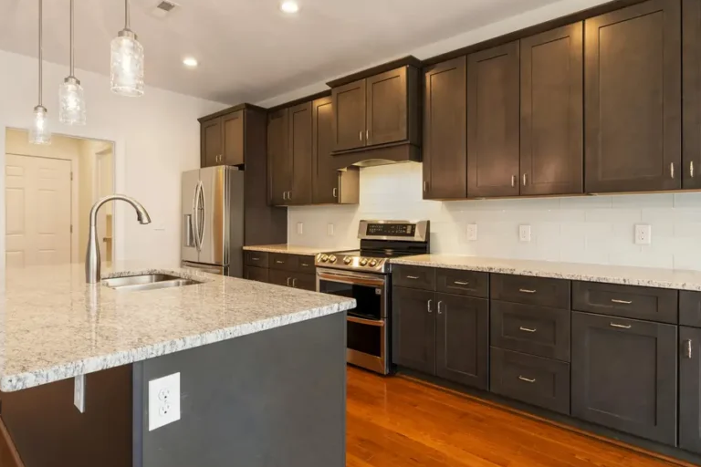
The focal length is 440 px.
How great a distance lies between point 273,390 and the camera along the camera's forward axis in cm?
134

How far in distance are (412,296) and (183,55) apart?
2.84m

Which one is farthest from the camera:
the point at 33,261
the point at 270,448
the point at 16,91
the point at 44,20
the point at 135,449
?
the point at 33,261

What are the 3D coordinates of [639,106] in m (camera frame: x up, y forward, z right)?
(0.69, 2.38, 1.56)

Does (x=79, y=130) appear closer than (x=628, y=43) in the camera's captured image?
No

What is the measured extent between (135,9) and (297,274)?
2343mm

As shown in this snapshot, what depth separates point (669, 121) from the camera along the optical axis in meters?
2.28

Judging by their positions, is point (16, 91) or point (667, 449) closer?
point (667, 449)

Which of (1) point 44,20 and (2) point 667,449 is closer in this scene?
(2) point 667,449

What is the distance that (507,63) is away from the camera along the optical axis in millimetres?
2890

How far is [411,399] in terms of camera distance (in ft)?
9.36

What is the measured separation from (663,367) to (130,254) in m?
4.60

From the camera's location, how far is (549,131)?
271 centimetres

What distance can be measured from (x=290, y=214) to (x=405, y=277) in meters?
2.23

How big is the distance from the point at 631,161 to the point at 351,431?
2.13 metres

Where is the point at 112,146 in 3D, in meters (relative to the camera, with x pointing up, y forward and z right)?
(0.89, 4.50, -2.44)

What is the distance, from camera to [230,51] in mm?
3740

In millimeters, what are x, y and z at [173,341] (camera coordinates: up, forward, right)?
(-258, 1041, -420)

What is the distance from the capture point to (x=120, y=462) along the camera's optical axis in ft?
3.57

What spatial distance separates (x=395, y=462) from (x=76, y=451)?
1.37 meters

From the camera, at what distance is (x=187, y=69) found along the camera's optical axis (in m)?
4.18

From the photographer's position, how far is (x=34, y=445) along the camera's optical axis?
1.85 metres

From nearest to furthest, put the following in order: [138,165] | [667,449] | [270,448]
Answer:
[270,448] < [667,449] < [138,165]
